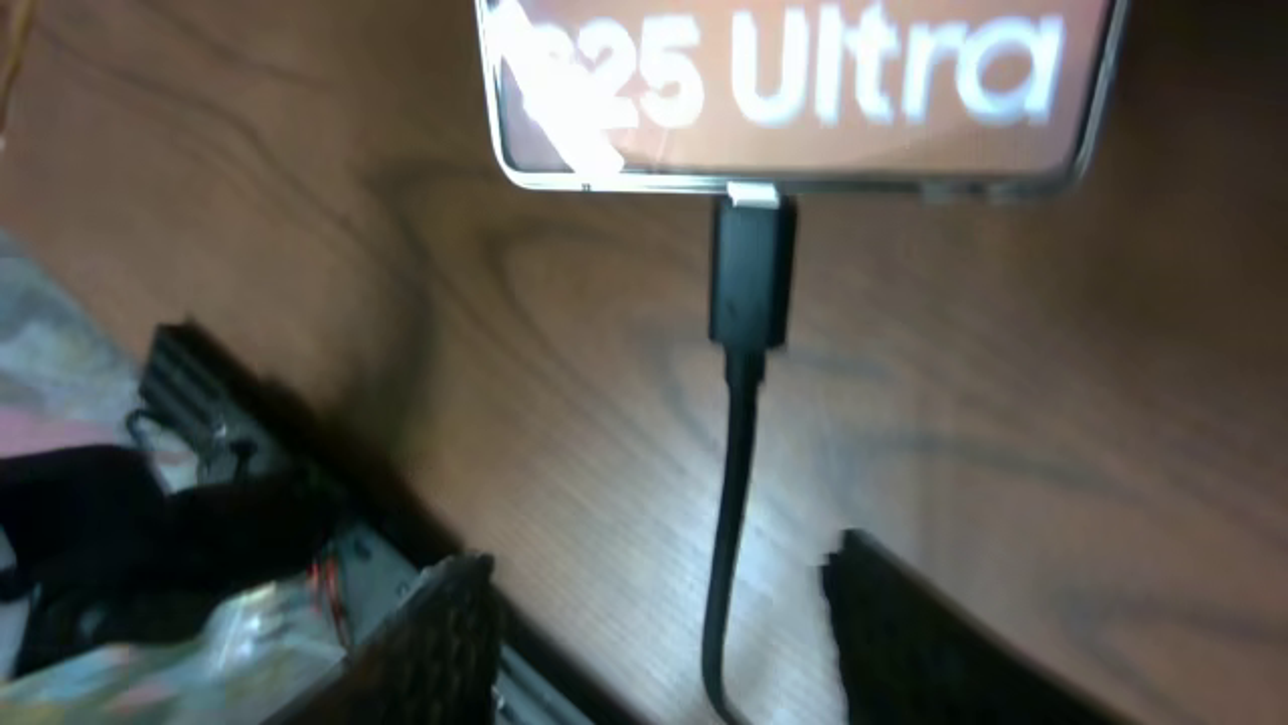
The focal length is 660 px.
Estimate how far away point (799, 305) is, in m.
0.282
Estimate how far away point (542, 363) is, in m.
0.341
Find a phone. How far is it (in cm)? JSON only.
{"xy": [659, 93], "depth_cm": 8.5}
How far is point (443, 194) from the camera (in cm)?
37.1
